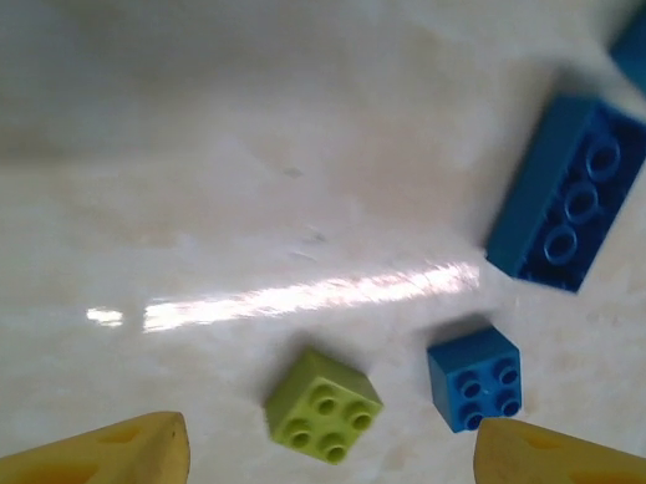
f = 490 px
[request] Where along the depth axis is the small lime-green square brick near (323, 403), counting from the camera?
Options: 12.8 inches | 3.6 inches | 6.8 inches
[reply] 6.8 inches
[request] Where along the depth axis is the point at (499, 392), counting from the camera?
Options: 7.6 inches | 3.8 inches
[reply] 7.6 inches
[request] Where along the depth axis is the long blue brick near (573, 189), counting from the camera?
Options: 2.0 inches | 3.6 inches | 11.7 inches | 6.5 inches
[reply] 6.5 inches
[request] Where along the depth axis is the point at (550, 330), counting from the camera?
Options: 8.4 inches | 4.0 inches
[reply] 8.4 inches
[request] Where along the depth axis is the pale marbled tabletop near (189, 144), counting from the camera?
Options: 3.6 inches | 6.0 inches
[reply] 6.0 inches
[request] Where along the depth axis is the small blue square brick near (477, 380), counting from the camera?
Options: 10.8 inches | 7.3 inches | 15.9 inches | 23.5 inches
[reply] 7.3 inches
